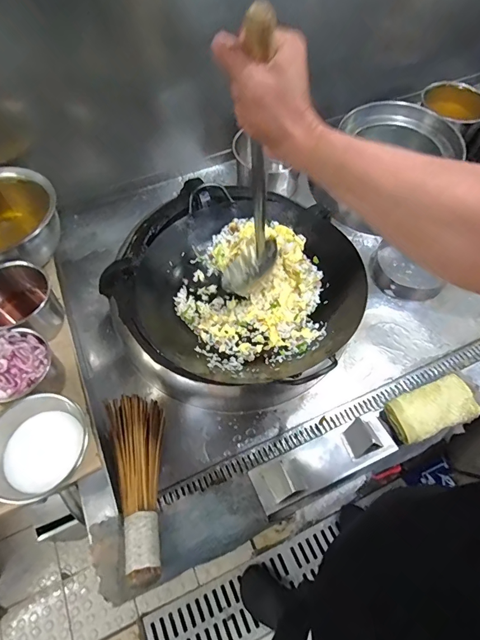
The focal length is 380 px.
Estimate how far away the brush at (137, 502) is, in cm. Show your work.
Opposite edges: (132, 394), (154, 583)
Physical span parallel to the image plane ~ 31.1 cm
Span in the image = sqrt((154 - 132)**2 + (583 - 394)**2) = 190 px
Depth = focal length * physical span / span in the image = 380 * 31.1 / 190 = 62.2 cm
